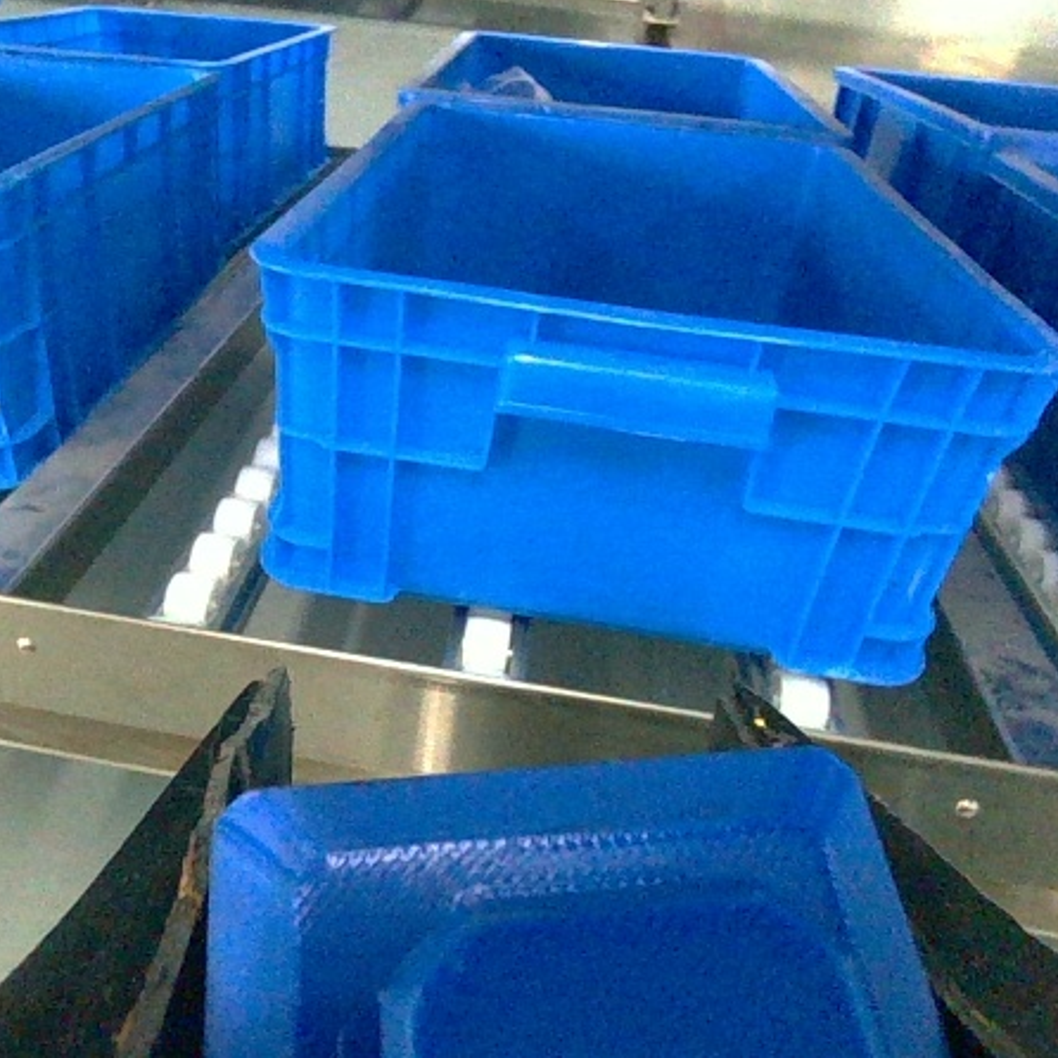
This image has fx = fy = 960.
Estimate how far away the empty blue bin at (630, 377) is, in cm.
37.3
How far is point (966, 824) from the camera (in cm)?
39.7
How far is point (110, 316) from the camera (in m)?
0.602
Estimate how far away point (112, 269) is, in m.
0.600
